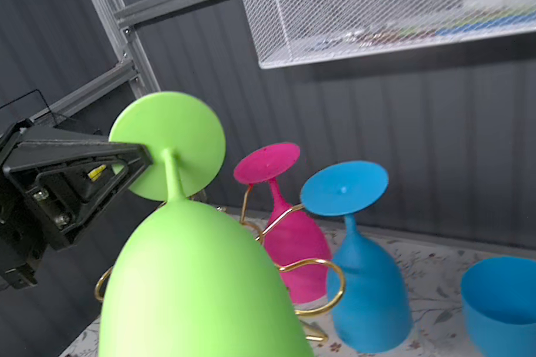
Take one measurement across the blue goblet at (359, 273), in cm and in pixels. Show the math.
Real size ~ 18.1 cm
Opposite edges: (340, 163), (373, 353)
Size in the image = sqrt((373 - 340)**2 + (353 - 163)**2) = 193 px
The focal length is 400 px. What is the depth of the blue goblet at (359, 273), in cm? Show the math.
Distance = focal length * real size / size in the image = 400 * 18.1 / 193 = 37.5 cm
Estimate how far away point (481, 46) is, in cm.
50.1
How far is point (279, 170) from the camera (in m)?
0.409
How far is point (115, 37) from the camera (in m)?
0.868
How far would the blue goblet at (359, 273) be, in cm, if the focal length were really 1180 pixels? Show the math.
Distance = focal length * real size / size in the image = 1180 * 18.1 / 193 = 110.7 cm
